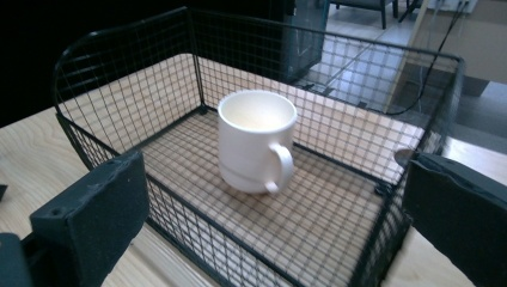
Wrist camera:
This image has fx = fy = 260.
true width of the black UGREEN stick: Not in the image.
